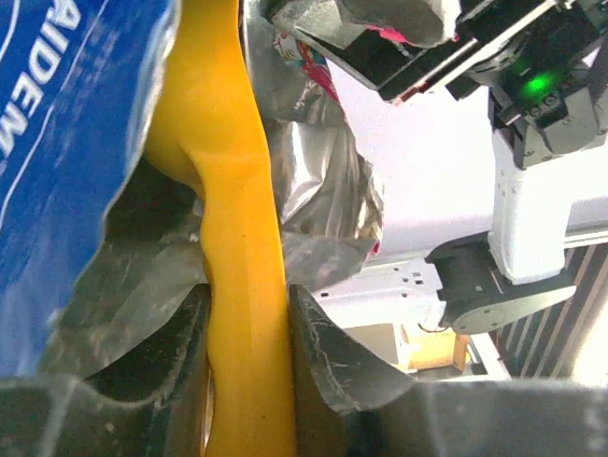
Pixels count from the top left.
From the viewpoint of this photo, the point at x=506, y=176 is 41 cm away.
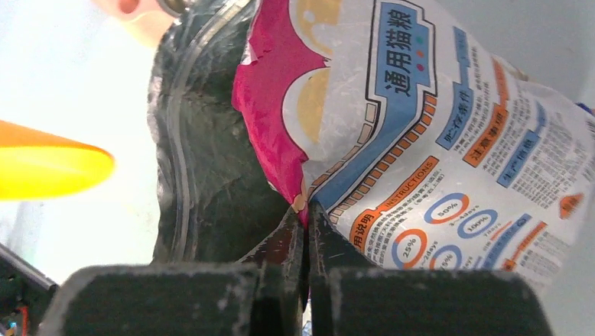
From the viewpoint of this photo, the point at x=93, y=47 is 51 cm away.
